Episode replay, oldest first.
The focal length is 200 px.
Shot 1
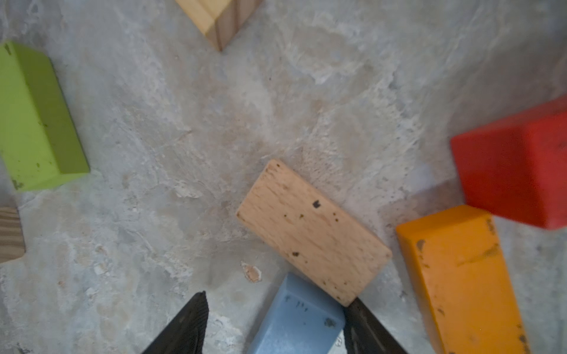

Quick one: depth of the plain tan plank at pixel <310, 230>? Estimated at 0.082 m.
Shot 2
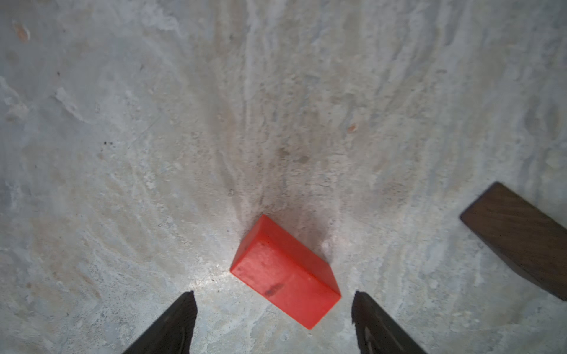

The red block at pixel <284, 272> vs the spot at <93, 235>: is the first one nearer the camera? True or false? True
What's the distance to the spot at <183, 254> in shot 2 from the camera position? 0.145 m from the camera.
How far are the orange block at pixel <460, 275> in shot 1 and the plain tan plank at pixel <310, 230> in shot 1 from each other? The distance is about 0.058 m.
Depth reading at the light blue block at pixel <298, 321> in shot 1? Roughly 0.088 m from the viewpoint.
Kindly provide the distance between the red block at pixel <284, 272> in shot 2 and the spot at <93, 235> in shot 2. That's roughly 0.142 m.
